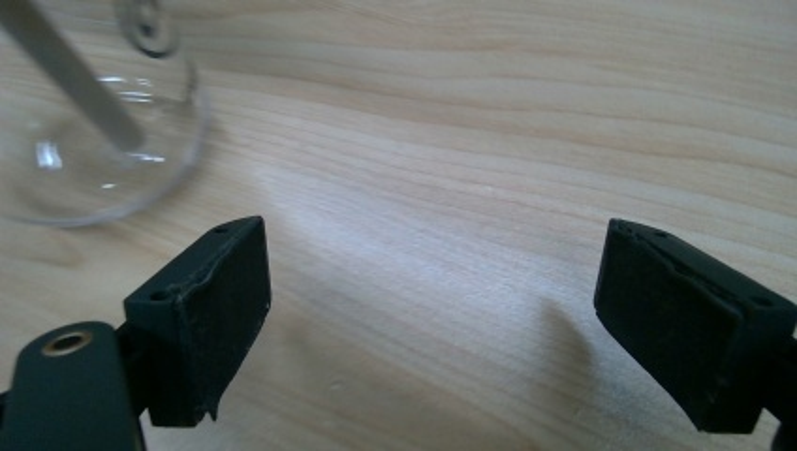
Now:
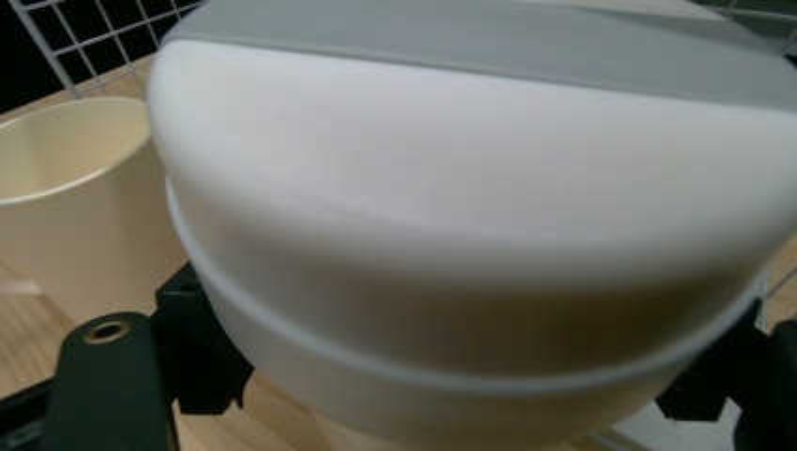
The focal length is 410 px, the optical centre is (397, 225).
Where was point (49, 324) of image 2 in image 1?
out of view
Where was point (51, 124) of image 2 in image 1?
out of view
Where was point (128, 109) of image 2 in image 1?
out of view
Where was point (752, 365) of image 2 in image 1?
on the gripper
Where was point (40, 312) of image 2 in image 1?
out of view
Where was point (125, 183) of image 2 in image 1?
out of view
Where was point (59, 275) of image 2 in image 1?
out of view
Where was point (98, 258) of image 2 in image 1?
out of view
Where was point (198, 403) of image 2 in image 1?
on the gripper
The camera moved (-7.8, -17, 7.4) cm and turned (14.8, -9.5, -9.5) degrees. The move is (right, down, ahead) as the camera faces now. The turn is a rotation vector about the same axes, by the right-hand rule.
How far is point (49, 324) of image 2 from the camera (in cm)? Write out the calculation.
Same point in image 1: out of view, so can't triangulate
Depth by eye: about 21.3 cm
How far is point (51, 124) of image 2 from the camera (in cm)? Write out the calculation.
Same point in image 1: out of view, so can't triangulate
Depth by eye: about 19.5 cm
